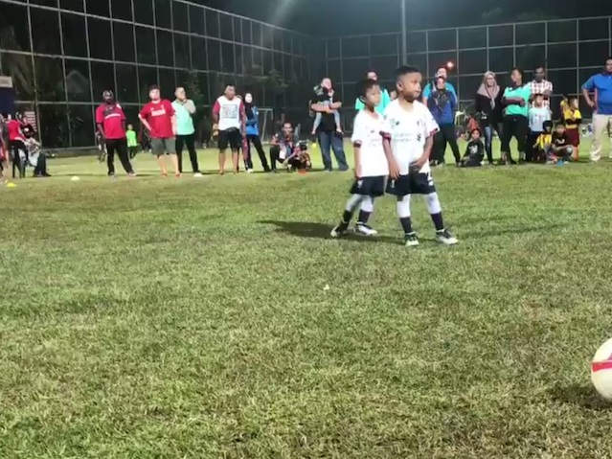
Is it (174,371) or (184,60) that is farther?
(184,60)

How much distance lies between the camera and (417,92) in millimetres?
7494

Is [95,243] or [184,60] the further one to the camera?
[184,60]

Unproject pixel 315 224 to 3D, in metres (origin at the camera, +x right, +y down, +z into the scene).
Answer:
(0.11, -0.06, 9.31)

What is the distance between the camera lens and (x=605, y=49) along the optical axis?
5221 cm

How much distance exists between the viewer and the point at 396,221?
30.8 feet

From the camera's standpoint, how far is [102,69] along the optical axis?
118ft

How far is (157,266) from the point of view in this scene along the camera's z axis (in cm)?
699

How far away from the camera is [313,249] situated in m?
7.56

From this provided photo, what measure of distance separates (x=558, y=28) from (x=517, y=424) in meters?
54.4

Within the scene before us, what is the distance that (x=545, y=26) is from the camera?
53.5 m

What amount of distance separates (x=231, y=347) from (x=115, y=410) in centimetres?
103

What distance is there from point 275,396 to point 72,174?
57.1 ft

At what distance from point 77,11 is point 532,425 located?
35.0 metres

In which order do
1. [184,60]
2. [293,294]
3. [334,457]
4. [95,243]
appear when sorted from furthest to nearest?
1. [184,60]
2. [95,243]
3. [293,294]
4. [334,457]

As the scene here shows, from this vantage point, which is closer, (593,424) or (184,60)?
(593,424)

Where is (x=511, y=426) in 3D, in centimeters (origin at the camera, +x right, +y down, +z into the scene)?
(84, 80, 325)

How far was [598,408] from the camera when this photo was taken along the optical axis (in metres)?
3.43

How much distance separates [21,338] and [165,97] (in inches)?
1388

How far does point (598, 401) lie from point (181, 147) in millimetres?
15146

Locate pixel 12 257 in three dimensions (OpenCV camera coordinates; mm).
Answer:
(-2903, 275, 7720)

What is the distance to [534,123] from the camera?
1646cm

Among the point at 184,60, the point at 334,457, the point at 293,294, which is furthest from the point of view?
the point at 184,60
